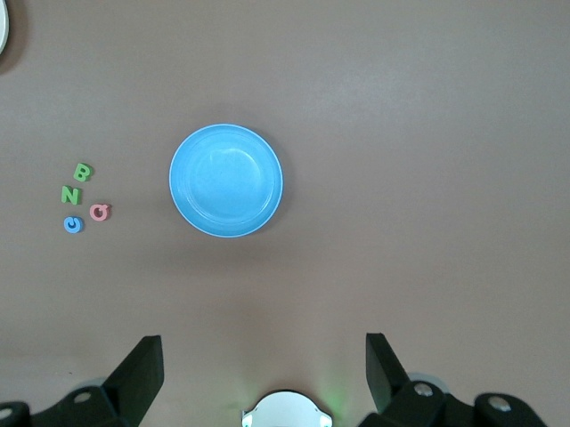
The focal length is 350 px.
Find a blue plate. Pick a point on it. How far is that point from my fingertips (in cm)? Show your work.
Where the fingertips would meet: pixel (264, 340), depth: about 16.4 cm
Blue plate: pixel (226, 175), depth: about 61.4 cm
Forward = object depth - fingertip depth = 61.4 - 16.4 = 45.0 cm
Right of the fingertips: about -9.7 cm
Down from the fingertips: about -13.0 cm
Total distance = sqrt(forward^2 + right^2 + down^2) = sqrt(45.0^2 + (-9.7)^2 + (-13.0)^2) = 47.8 cm
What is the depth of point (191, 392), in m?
0.722
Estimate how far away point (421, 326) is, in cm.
66.6
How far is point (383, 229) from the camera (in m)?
0.628
